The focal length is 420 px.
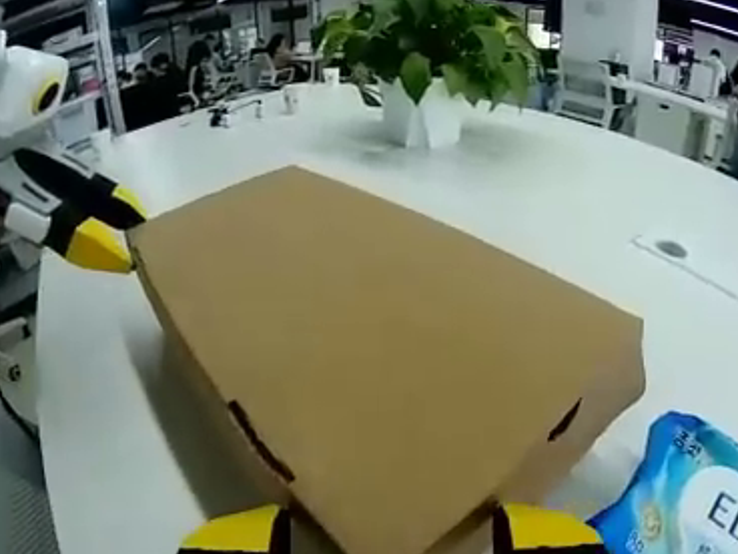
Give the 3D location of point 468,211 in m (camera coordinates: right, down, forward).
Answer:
(0.113, -0.076, 0.472)

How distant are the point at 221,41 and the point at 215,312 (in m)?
6.83

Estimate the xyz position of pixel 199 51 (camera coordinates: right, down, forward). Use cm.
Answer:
(-253.8, -344.3, 533.6)

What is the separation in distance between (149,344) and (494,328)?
0.905ft

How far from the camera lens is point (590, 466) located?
0.628ft

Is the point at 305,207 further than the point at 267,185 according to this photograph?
No

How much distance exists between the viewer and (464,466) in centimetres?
10.5

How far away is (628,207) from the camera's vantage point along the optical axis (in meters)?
0.49

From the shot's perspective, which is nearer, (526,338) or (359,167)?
(526,338)

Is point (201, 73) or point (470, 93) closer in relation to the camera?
point (470, 93)

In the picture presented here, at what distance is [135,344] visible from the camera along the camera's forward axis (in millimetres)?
309

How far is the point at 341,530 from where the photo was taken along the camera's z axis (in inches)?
3.59

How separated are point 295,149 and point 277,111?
1.652ft

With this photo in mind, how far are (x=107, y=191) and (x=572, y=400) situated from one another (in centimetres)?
32.3

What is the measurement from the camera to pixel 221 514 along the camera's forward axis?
7.25 inches

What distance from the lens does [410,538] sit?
8.8cm

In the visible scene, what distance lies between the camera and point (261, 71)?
5256 millimetres

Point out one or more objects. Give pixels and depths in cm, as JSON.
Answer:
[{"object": "box", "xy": [388, 344], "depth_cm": 15.0}]
